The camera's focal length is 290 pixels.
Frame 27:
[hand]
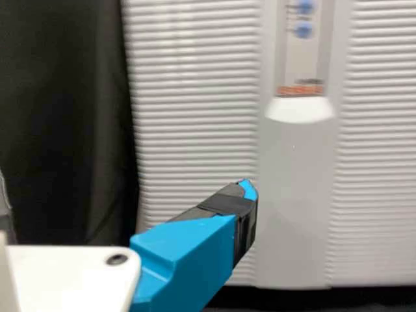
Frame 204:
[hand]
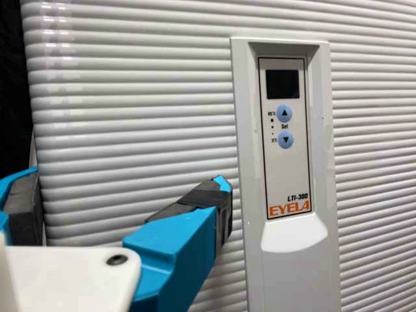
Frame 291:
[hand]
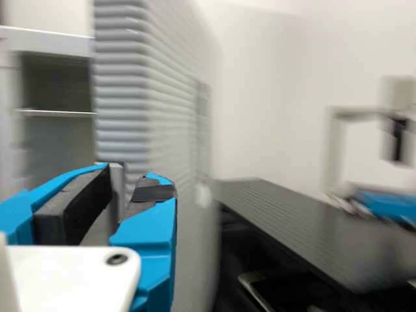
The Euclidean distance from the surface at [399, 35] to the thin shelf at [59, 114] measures 70 centimeters.
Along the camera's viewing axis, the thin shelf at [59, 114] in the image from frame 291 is 42 centimeters out.
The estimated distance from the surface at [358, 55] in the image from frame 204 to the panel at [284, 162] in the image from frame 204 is 11 centimeters.
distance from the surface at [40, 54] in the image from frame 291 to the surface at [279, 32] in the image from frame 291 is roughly 64 centimeters
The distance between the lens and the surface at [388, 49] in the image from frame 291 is 66 centimeters.
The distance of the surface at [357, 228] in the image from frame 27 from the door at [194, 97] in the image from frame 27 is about 22 centimeters.
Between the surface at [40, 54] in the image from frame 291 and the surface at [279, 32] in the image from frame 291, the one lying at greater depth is the surface at [279, 32] in the image from frame 291.
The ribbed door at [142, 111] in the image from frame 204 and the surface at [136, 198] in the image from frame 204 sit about 6 centimeters from each other.
